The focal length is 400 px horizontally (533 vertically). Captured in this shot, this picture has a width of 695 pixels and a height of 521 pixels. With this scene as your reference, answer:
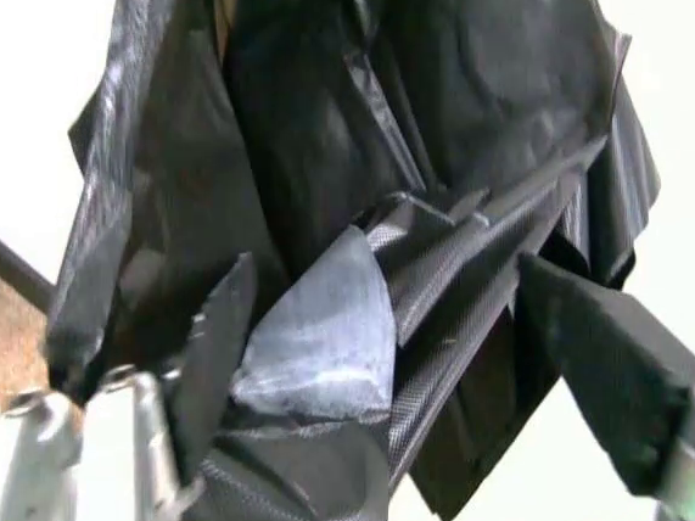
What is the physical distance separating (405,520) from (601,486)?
0.200m

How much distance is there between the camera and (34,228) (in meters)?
0.534

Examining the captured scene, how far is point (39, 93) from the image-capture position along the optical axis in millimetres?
452

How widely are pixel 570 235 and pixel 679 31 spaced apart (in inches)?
5.12

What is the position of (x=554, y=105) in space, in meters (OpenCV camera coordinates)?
(0.111, -0.062, 0.213)

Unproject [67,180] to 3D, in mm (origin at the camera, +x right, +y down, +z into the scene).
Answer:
(-344, -73, 481)

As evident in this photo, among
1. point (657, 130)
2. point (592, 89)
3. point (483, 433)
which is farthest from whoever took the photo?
point (483, 433)

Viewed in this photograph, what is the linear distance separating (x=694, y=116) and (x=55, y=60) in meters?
0.574

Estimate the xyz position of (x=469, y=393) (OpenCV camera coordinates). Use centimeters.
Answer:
(9.6, 7.9, 31.1)

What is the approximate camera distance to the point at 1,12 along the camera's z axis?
0.433 metres

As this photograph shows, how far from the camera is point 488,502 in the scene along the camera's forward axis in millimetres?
403

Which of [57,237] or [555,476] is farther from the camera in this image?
[57,237]

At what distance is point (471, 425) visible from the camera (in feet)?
1.057

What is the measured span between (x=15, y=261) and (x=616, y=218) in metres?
0.723

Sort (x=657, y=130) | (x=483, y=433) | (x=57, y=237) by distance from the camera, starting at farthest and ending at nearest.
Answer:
(x=57, y=237) → (x=483, y=433) → (x=657, y=130)

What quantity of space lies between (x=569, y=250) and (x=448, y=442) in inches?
6.88

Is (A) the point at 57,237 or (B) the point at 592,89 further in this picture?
(A) the point at 57,237

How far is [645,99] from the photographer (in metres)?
0.259

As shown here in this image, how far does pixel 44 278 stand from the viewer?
1.835 ft

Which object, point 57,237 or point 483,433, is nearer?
point 483,433

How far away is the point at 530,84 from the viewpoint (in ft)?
0.698

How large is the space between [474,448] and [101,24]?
46.3 centimetres

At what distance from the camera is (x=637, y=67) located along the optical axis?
0.255m
